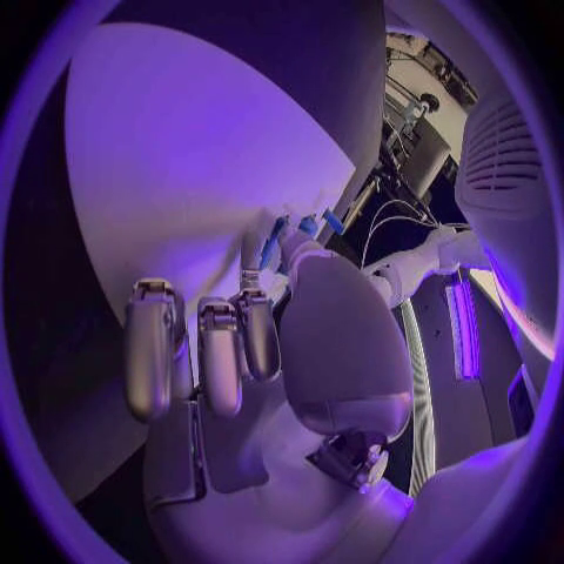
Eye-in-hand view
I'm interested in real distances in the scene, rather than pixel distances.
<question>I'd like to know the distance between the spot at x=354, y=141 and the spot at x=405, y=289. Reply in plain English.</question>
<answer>Straight-line distance, the spot at x=354, y=141 to the spot at x=405, y=289: 32.8 centimeters.</answer>
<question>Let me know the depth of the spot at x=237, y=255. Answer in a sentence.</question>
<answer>The spot at x=237, y=255 appears at a camera distance of 13.3 centimeters.</answer>
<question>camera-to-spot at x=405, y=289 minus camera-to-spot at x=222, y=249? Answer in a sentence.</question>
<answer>Relative to the camera, the spot at x=405, y=289 is deeper than the spot at x=222, y=249 by 22.7 centimeters.</answer>
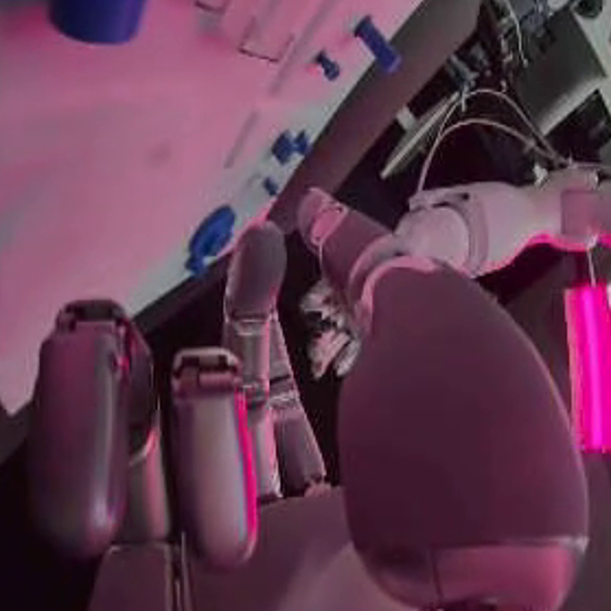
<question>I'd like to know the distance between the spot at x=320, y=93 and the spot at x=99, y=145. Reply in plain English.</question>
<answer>Straight-line distance, the spot at x=320, y=93 to the spot at x=99, y=145: 21.9 centimeters.</answer>
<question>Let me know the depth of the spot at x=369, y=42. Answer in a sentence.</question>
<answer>The spot at x=369, y=42 appears at a camera distance of 21.0 centimeters.</answer>
